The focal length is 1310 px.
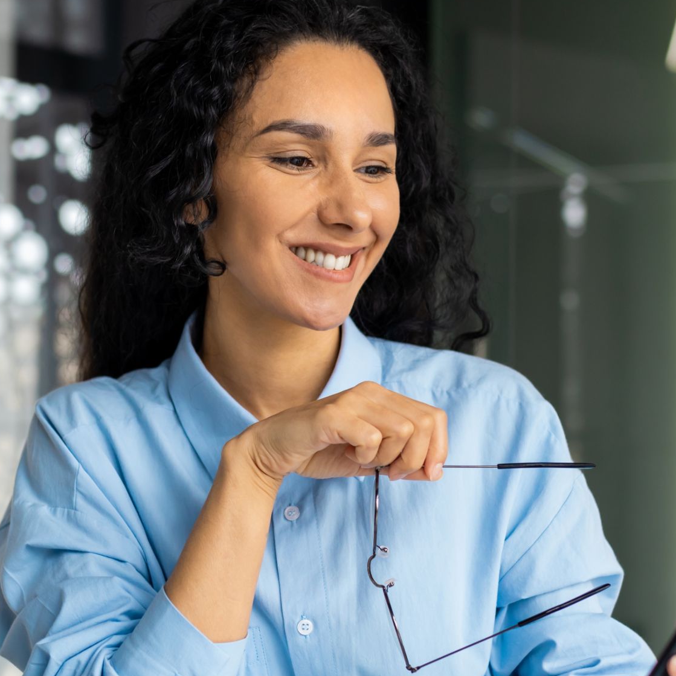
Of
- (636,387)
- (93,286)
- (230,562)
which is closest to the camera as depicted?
(230,562)

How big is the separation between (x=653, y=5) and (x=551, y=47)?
30 centimetres

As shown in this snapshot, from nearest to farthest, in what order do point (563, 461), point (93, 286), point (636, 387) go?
point (563, 461), point (93, 286), point (636, 387)

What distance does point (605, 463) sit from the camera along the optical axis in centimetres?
313

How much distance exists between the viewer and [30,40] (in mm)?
3521

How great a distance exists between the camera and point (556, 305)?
10.7ft

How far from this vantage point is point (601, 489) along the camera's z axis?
3074 mm

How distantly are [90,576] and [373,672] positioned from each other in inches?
12.7

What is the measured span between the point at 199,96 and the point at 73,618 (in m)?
0.67

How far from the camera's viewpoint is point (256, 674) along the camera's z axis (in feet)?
4.66

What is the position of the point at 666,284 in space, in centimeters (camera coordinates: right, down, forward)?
(75, -12, 303)

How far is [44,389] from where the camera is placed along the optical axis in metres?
3.45

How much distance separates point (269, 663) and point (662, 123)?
2.02 m

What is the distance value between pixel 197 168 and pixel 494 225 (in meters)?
1.92

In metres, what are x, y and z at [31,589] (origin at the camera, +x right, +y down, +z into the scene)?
(-0.33, 0.27, 1.39)

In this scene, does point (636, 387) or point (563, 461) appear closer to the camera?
point (563, 461)

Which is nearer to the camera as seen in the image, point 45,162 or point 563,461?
point 563,461

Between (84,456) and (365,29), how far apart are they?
2.24ft

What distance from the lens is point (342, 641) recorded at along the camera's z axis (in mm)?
1408

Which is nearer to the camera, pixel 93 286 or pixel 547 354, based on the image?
pixel 93 286

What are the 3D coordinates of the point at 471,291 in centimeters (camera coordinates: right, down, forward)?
(20, -7, 194)

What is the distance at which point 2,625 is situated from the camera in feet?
5.06

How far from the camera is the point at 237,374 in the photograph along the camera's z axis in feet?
5.46
